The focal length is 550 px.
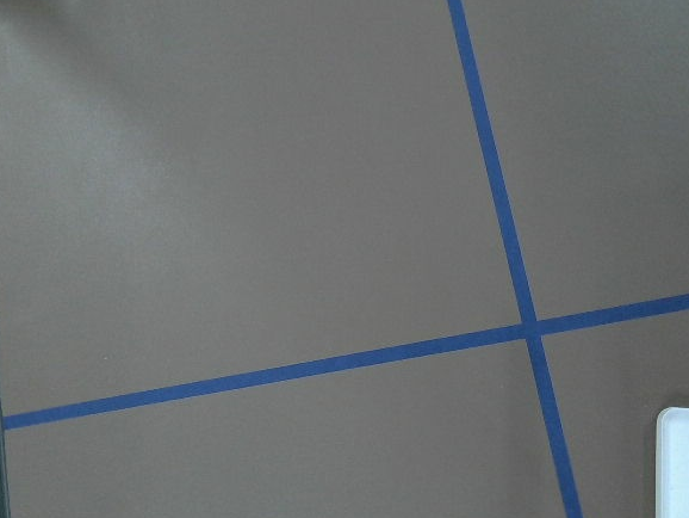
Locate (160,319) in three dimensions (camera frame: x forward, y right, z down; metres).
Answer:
(0.412, -0.138, 0.045)

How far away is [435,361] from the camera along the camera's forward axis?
38.1 centimetres

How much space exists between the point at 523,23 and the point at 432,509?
1.146 ft

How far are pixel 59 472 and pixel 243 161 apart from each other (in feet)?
0.880

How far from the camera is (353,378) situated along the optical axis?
386 mm

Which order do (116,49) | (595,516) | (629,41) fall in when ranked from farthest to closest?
(116,49) → (629,41) → (595,516)

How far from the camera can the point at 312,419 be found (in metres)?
0.386

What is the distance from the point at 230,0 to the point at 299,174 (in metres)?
0.159

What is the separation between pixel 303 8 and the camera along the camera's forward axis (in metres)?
0.437

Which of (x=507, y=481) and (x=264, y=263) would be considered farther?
(x=264, y=263)

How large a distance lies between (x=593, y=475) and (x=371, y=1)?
0.372m

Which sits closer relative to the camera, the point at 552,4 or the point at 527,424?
the point at 527,424

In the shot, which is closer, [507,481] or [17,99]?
[507,481]

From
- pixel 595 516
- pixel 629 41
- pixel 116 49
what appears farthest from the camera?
pixel 116 49

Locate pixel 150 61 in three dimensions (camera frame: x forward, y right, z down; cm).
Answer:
(44.8, -15.7, -16.0)

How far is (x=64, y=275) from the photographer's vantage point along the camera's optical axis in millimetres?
427

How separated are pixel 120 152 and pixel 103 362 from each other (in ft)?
0.539

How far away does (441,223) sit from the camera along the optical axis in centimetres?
39.5

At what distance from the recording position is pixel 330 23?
432 millimetres

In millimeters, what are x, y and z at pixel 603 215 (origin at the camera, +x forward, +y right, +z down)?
(381, 177, -30)

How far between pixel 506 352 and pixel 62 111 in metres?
0.393

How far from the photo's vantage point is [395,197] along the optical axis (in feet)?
1.322

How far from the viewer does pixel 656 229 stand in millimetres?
375
